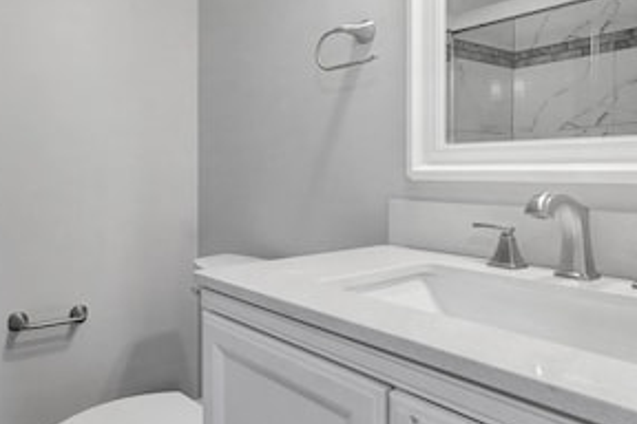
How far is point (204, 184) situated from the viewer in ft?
5.70

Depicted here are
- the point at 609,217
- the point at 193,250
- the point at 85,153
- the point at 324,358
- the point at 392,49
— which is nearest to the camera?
the point at 324,358

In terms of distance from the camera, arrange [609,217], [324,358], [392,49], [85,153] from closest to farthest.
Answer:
[324,358]
[609,217]
[392,49]
[85,153]

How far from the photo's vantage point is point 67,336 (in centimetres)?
145

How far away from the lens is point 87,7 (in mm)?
1429

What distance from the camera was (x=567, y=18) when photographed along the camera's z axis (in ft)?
3.26

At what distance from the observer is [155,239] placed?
5.44 feet

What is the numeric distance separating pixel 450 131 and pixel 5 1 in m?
1.20

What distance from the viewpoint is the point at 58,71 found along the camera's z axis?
4.54 ft

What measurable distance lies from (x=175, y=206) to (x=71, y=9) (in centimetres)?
71

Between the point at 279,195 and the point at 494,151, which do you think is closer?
the point at 494,151

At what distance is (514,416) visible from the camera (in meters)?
0.51

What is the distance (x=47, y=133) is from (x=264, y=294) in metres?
1.03

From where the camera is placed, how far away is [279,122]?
4.83ft

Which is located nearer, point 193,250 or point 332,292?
point 332,292

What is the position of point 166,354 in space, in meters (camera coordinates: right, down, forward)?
(-0.53, 0.48, 1.72)

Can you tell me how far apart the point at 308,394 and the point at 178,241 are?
3.80 feet

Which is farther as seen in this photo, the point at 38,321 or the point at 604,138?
the point at 38,321

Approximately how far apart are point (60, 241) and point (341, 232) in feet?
2.68

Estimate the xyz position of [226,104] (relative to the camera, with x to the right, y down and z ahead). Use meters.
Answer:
(-0.31, -0.35, 1.63)

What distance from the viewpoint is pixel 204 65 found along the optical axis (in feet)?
5.58

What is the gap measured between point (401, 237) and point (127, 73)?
0.99 metres

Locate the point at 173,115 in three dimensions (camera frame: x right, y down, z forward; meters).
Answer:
(-0.51, -0.33, 1.68)
